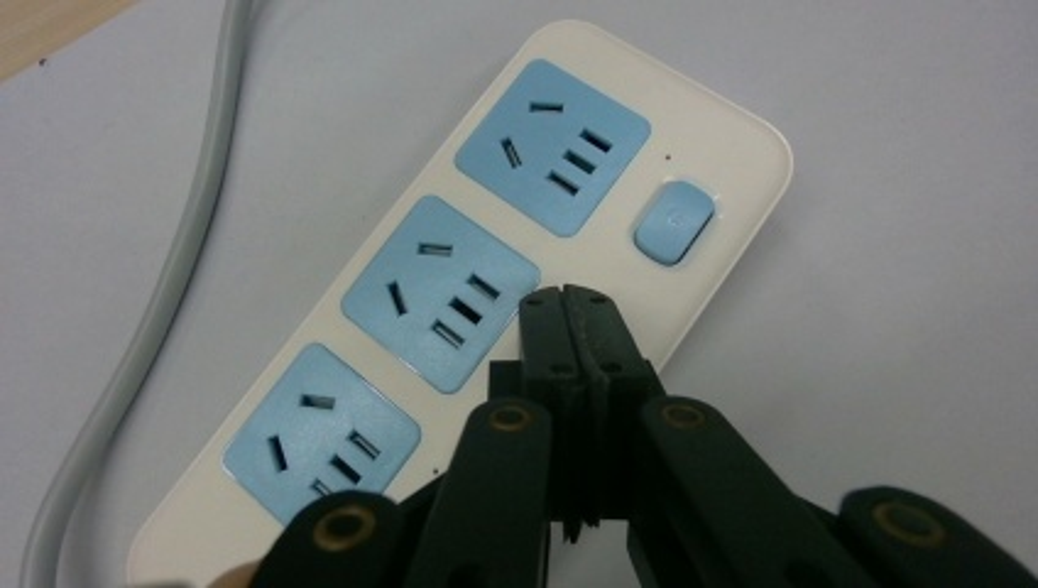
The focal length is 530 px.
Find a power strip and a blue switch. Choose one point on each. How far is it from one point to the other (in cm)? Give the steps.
Power strip: at (603, 180), depth ≈ 11.9 cm
Blue switch: at (679, 214), depth ≈ 11.4 cm
Difference across the image ≈ 1.8 cm
Depth difference = 11.9 − 11.4 = 0.5 cm
Straight-line distance = √(difference across the image² + depth difference²) = √(1.8² + 0.5²) = 1.9 cm
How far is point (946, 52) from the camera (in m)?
0.150
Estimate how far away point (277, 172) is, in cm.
16.4
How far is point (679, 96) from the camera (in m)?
0.121
